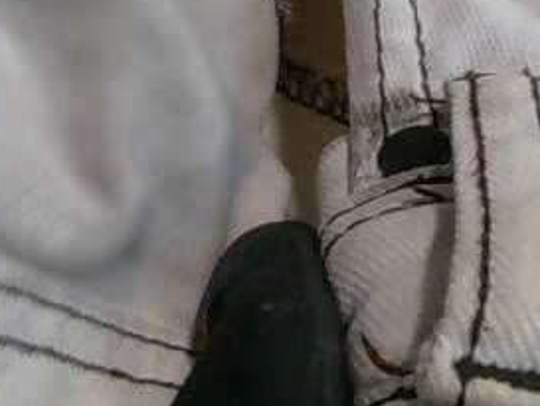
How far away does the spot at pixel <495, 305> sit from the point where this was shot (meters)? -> About 0.061 meters.
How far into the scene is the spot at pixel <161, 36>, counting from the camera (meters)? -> Estimated at 0.090 meters.
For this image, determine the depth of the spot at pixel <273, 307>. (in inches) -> About 2.7 inches.
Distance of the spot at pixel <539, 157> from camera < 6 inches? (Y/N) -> Y.
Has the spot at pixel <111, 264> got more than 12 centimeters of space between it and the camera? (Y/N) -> N.
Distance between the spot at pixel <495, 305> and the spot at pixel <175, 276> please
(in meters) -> Close to 0.040 meters.
